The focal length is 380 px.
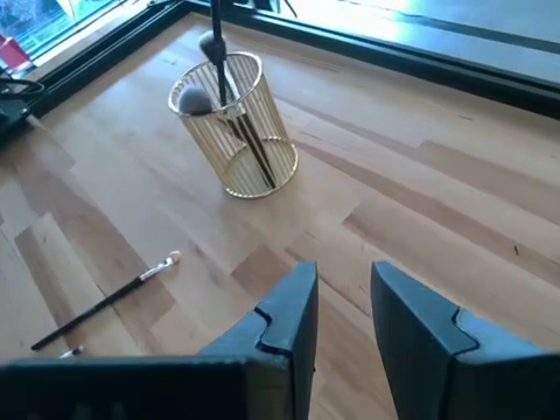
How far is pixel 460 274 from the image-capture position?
252mm

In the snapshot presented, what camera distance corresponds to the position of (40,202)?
1.531 feet

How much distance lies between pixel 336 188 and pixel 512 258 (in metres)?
0.150

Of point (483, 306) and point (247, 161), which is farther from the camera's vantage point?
point (247, 161)

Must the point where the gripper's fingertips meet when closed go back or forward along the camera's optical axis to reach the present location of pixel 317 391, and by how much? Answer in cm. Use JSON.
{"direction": "forward", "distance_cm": 13.2}

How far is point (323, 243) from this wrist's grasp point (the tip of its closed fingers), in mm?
198

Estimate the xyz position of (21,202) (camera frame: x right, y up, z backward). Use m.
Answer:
(-0.307, 0.009, -0.479)

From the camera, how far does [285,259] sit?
1.011 ft

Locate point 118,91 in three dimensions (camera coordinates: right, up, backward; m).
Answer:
(-0.235, 0.173, -0.577)

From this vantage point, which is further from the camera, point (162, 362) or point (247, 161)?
point (247, 161)

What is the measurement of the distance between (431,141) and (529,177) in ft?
0.284

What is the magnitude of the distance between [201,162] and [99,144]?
17.4cm

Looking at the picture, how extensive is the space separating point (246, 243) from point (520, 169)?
0.232 metres

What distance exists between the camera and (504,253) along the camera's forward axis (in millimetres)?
250

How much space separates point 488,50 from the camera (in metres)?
1.571

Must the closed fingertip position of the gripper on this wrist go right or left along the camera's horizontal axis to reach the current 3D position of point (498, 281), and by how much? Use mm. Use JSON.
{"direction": "right", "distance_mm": 126}

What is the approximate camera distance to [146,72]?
0.586 m

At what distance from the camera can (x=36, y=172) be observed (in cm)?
51.0

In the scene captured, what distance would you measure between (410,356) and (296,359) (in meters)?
0.026

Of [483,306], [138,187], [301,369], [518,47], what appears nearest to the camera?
[301,369]

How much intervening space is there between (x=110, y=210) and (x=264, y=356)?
400 mm

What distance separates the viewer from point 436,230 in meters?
0.278

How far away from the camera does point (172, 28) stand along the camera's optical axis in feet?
2.155

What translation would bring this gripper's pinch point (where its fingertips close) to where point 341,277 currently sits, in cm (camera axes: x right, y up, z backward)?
(2.6, -3.2, -17.5)

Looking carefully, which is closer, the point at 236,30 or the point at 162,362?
the point at 162,362

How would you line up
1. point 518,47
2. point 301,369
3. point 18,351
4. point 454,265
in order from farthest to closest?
1. point 518,47
2. point 18,351
3. point 454,265
4. point 301,369

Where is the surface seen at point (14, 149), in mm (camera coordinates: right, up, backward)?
(-371, 84, -564)
